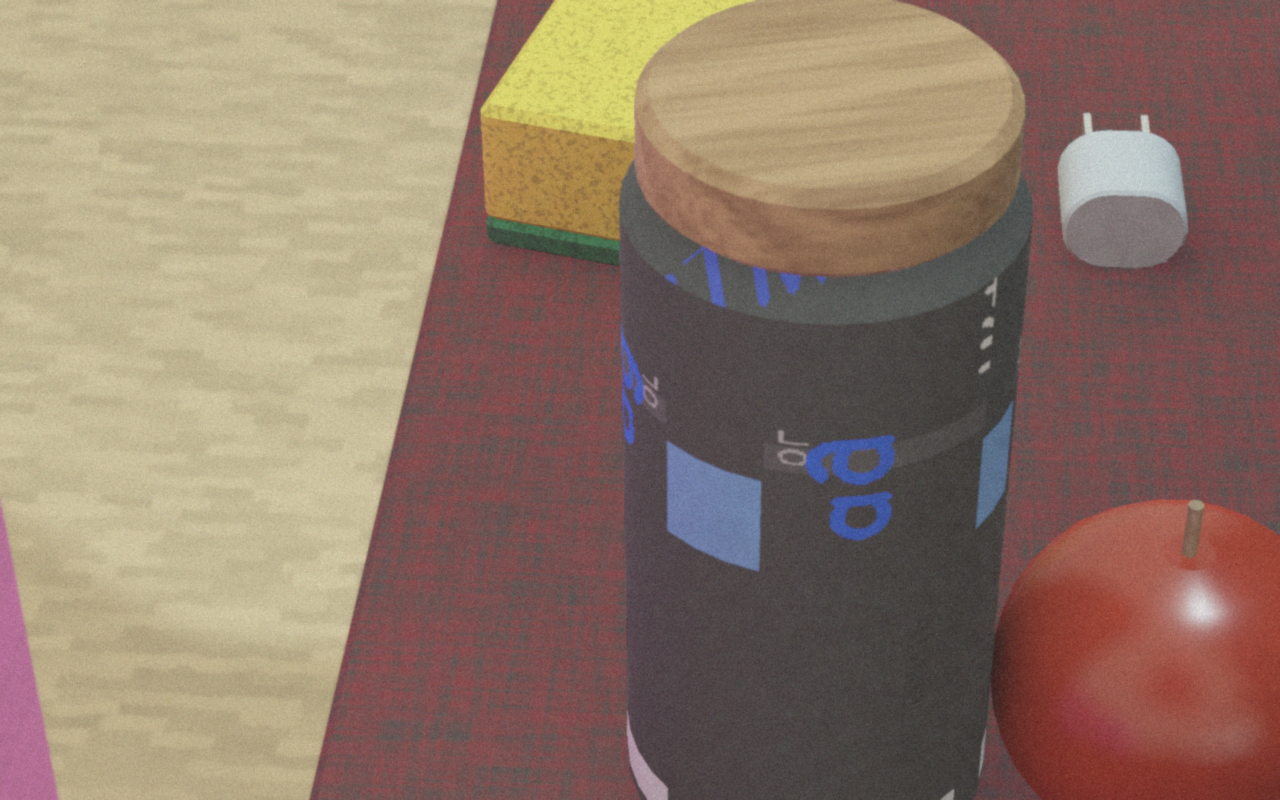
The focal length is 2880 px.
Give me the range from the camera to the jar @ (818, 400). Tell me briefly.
Maybe 41.5 cm.
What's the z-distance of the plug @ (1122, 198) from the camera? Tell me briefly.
Looks like 61.1 cm.
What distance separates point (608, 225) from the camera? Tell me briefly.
About 61.8 cm from the camera.
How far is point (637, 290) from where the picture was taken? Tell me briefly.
Approximately 42.5 cm.
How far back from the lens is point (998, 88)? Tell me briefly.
Maybe 41.7 cm.
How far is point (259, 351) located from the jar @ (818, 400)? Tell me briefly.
roughly 163.7 cm
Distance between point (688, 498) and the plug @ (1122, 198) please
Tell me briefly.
Somewhere around 20.7 cm.
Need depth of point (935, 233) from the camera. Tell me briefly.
Maybe 40.4 cm.
